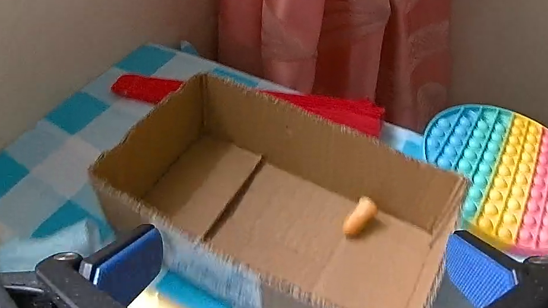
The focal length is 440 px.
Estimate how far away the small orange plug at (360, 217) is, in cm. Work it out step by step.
Real span ~ 3.5 cm
Endpoints: (347, 238), (373, 200)
Apparent span = sqrt((373 - 347)**2 + (238 - 200)**2) = 46 px
Depth = focal length * real span / apparent span = 440 * 3.5 / 46 = 33.5 cm
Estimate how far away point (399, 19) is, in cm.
70.4
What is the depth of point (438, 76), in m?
1.04
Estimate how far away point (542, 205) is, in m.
0.37
